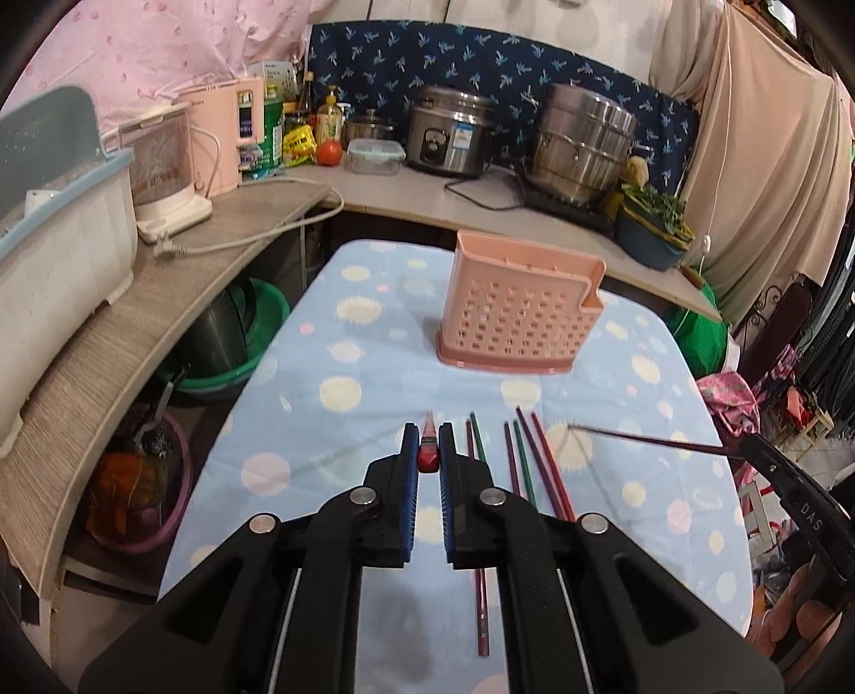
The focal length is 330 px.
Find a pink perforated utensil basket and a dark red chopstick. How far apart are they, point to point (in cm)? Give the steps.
Pink perforated utensil basket: pixel (523, 307), depth ≈ 33.2 cm
Dark red chopstick: pixel (541, 434), depth ≈ 33.4 cm
Gap across the image ≈ 13.9 cm
Depth gap = 33.4 − 33.2 = 0.2 cm
Distance = √(gap across the image² + depth gap²) = √(13.9² + 0.2²) = 13.9 cm
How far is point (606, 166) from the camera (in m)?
0.655
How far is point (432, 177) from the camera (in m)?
0.827
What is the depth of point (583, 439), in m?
0.337
